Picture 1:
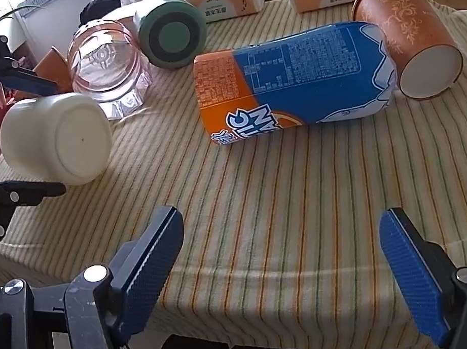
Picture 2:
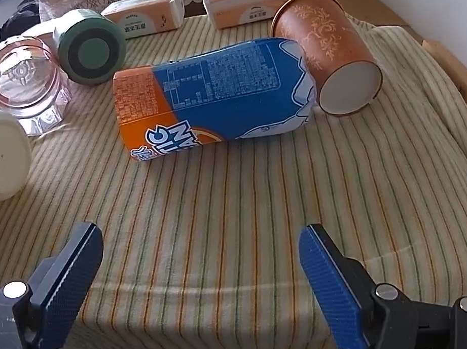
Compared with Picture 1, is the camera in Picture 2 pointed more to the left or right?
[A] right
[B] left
[A]
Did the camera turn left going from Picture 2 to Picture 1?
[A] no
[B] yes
[B]
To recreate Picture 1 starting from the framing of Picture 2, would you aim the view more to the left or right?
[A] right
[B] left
[B]
